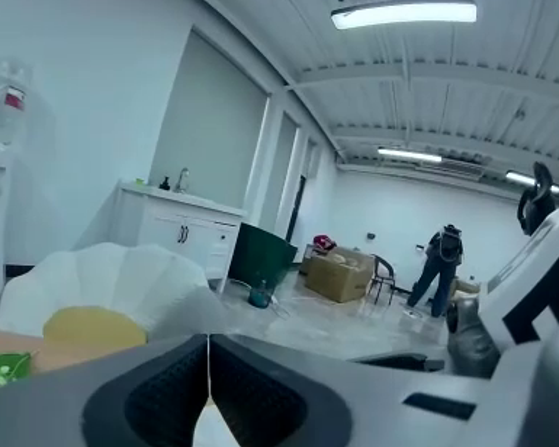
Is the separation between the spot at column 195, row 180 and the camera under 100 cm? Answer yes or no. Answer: no
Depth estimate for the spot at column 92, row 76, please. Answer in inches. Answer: The spot at column 92, row 76 lies at roughly 36.9 in from the camera.
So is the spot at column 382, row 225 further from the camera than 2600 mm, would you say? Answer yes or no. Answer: yes
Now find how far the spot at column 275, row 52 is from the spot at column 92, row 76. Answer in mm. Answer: The real-world distance between the spot at column 92, row 76 and the spot at column 275, row 52 is approximately 2073 mm.
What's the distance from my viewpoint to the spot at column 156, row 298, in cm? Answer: From the viewpoint of this photo, the spot at column 156, row 298 is 78.7 cm away.
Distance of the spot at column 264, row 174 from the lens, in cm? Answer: The spot at column 264, row 174 has a depth from the camera of 290.4 cm.
